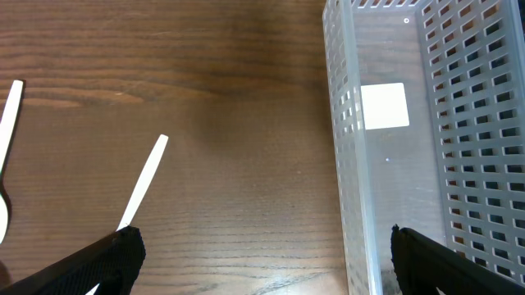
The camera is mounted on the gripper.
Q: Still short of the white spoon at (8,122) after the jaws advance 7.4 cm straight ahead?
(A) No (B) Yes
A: (B)
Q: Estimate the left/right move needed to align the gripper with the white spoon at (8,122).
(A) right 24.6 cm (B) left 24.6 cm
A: (B)
